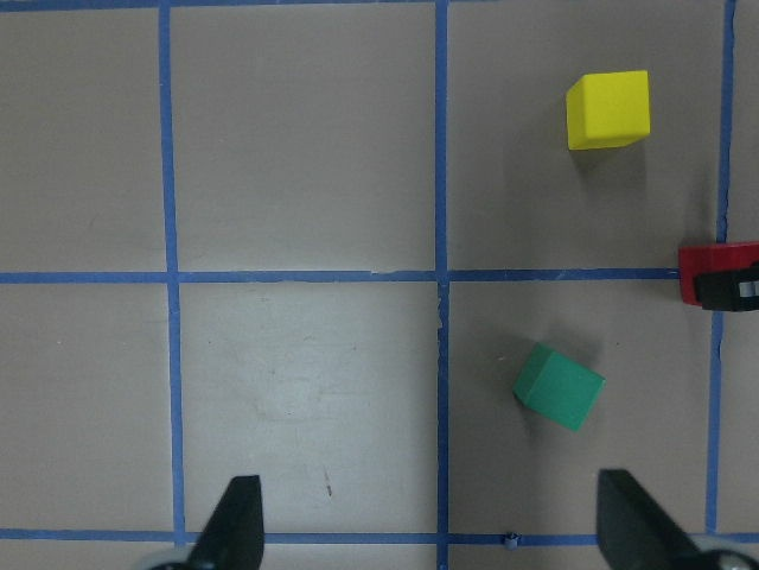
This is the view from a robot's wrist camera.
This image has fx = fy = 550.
Does the width of the green cube at 554,386 exceed 8 centimetres? True or false?

false

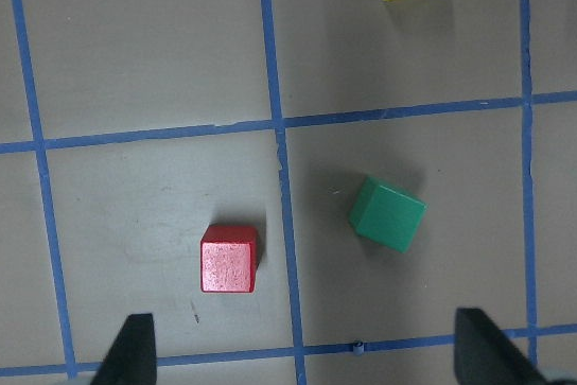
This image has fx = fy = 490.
Does the width of the small matte red block at 228,246 exceed 2 centimetres? True or false?

true

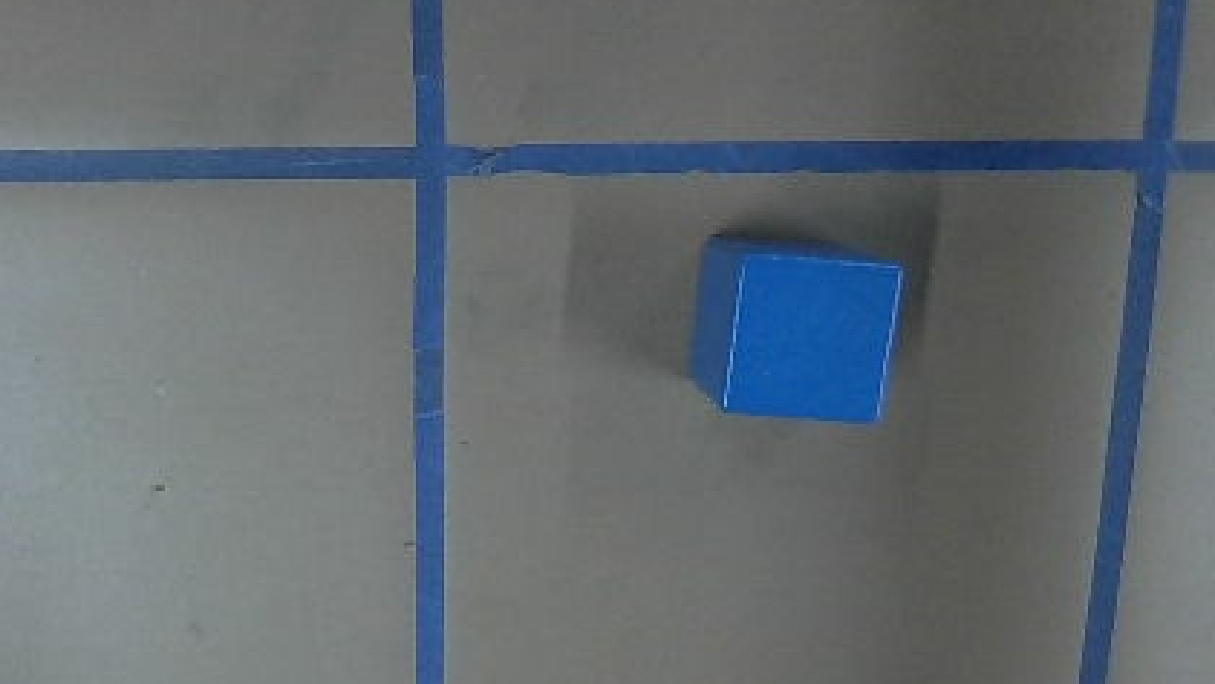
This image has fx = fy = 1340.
Does the width of the blue block at 797,318 exceed 4 centimetres? True or false?

true

